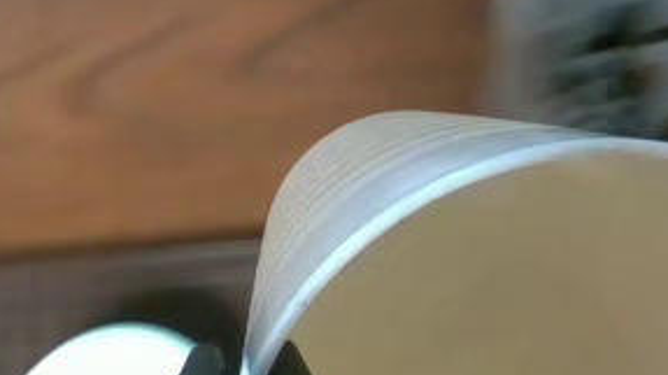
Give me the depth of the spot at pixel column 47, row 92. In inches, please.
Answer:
17.9 inches
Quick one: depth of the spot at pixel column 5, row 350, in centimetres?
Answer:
40.2 centimetres
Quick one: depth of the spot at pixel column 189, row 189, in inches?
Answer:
16.5 inches
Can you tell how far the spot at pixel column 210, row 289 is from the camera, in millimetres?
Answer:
397 millimetres
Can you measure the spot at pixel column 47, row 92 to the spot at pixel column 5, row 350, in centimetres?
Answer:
15.9 centimetres
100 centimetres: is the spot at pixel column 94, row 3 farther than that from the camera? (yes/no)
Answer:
No
